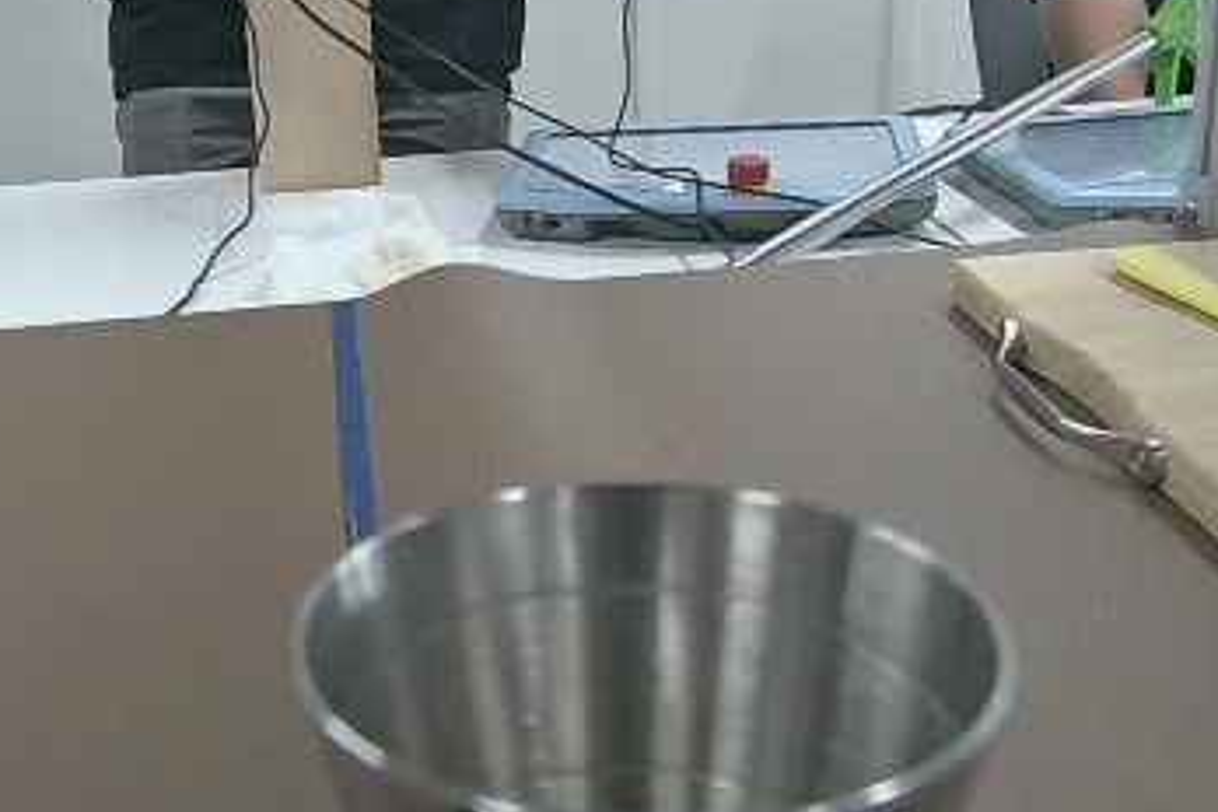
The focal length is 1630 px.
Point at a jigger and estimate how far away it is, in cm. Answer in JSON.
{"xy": [659, 736], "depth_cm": 19.8}
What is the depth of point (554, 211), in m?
1.09
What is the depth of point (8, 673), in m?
0.41
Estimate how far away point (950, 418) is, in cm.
53.0
